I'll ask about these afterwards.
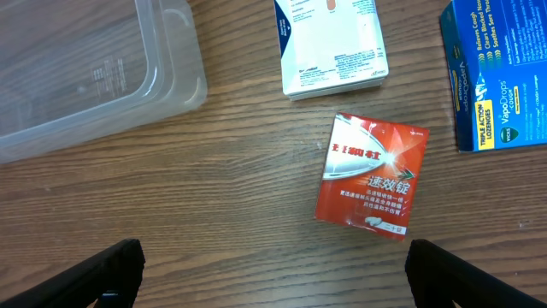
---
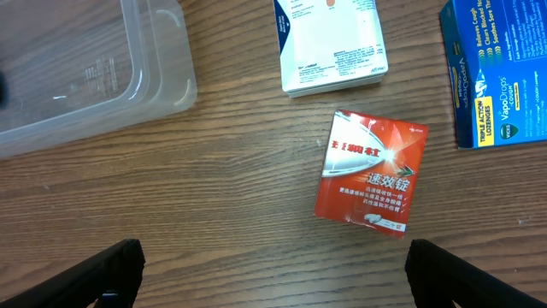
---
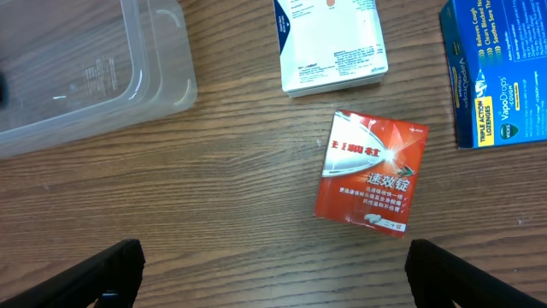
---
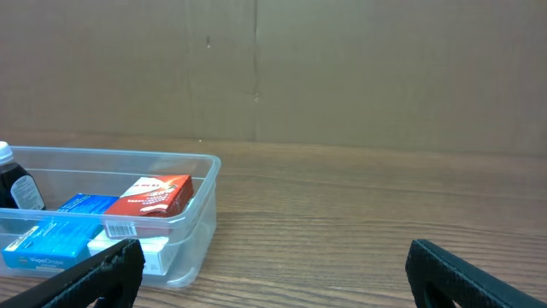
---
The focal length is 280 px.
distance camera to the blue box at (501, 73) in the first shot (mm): 188
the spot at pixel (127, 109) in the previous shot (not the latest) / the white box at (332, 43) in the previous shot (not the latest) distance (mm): 160
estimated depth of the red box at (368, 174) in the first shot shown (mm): 211
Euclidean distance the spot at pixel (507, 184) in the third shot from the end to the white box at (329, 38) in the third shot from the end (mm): 181
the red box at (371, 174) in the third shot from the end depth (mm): 210
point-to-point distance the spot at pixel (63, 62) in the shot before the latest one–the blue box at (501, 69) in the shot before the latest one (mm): 419
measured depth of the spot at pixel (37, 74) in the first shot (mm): 328
